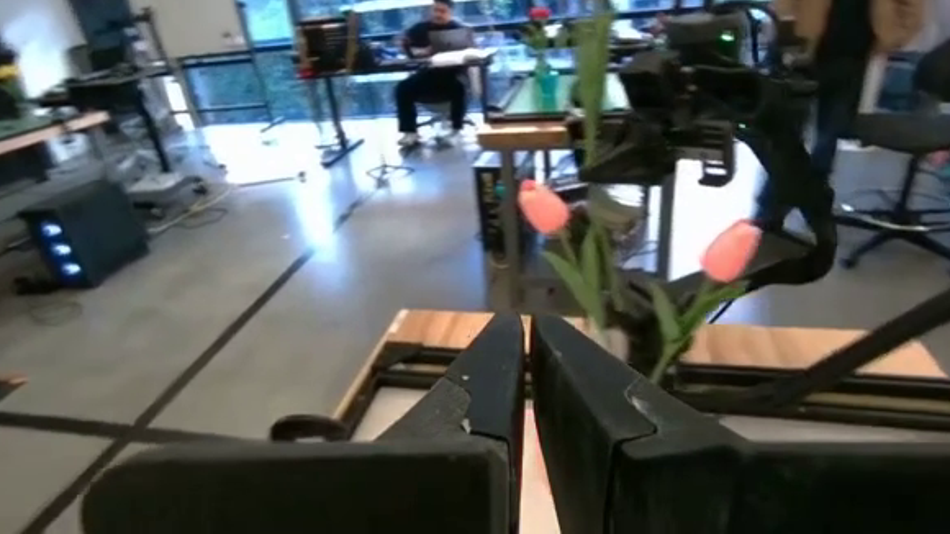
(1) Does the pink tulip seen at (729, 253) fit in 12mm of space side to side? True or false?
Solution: False.
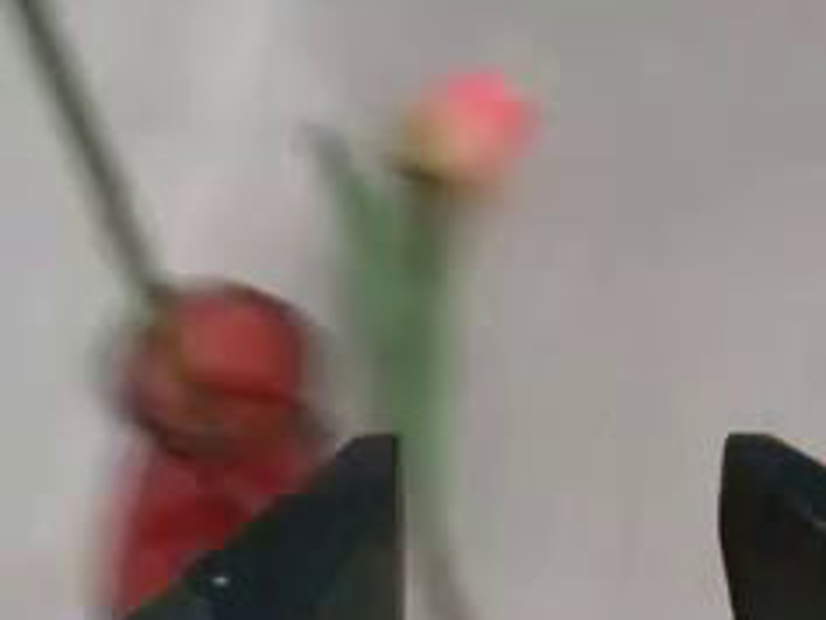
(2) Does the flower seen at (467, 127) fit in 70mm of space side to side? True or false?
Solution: True.
